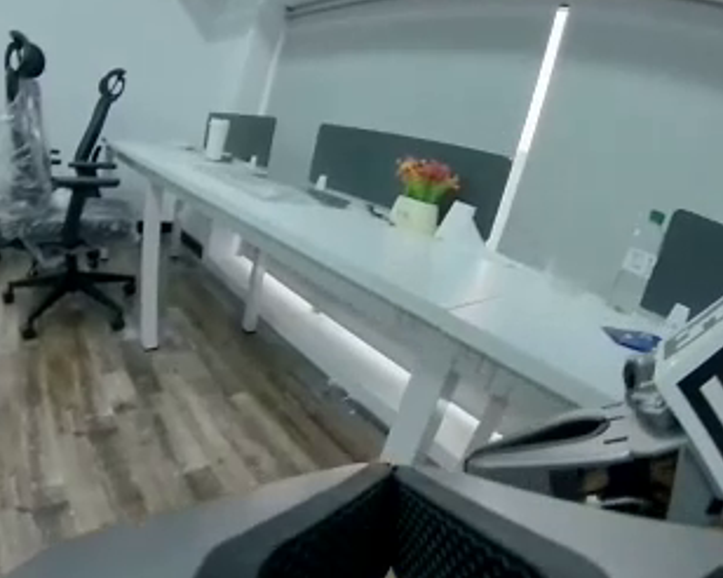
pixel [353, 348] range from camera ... 5.5 feet
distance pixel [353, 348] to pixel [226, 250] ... 4.2 feet
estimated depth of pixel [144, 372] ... 4.0 feet
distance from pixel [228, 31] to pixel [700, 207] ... 9.3 feet
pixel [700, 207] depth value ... 2.4 feet
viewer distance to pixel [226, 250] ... 7.9 feet
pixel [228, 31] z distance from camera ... 7.0 feet
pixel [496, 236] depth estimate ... 3.9 feet
